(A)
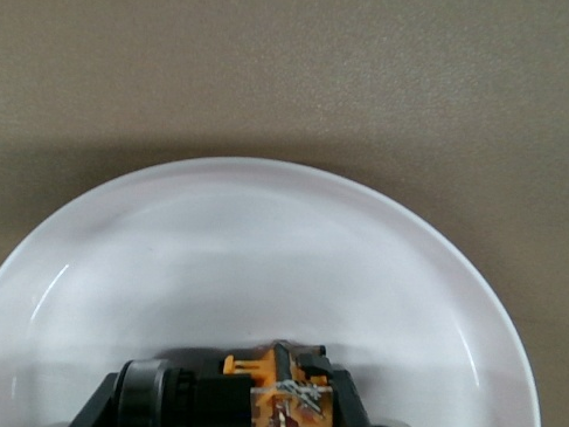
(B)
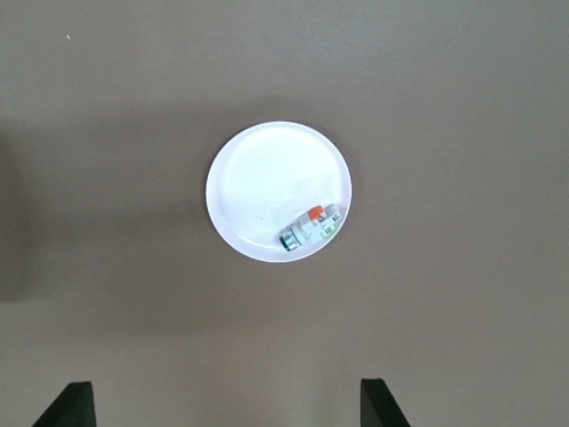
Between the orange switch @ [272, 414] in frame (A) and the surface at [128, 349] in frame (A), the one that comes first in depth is the orange switch @ [272, 414] in frame (A).
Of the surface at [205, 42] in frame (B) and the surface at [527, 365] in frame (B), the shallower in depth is the surface at [205, 42] in frame (B).
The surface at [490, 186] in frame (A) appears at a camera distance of 15 centimeters.
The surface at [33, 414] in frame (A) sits 15 centimeters from the camera.
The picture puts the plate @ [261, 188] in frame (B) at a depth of 58 centimeters.
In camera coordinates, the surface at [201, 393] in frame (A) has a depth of 13 centimeters.
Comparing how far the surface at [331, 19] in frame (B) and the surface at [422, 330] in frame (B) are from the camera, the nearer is the surface at [331, 19] in frame (B).
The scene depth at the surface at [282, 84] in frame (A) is 14 centimeters.
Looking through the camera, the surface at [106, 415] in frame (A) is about 13 centimeters away.
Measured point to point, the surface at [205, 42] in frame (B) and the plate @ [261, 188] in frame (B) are 19 centimeters apart.
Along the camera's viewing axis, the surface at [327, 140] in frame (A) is 15 centimeters out.
